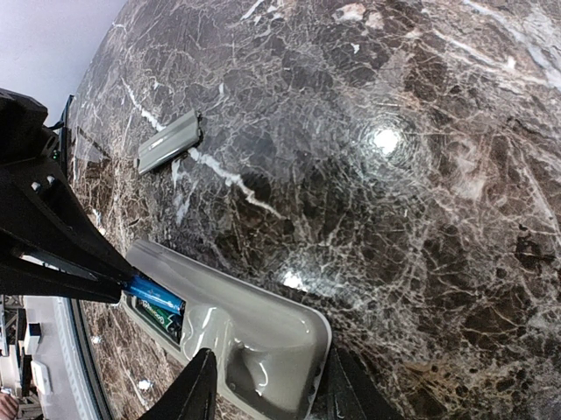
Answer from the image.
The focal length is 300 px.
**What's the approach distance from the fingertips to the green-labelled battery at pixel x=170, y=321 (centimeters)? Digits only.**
2.8

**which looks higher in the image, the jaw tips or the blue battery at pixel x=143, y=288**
the blue battery at pixel x=143, y=288

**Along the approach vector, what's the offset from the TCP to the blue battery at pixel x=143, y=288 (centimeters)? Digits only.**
4.1

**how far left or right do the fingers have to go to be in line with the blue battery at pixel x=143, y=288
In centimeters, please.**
6.3 to the left

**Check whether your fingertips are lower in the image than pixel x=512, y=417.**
no

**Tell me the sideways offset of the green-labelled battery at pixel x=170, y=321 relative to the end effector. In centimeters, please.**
4.6 to the left

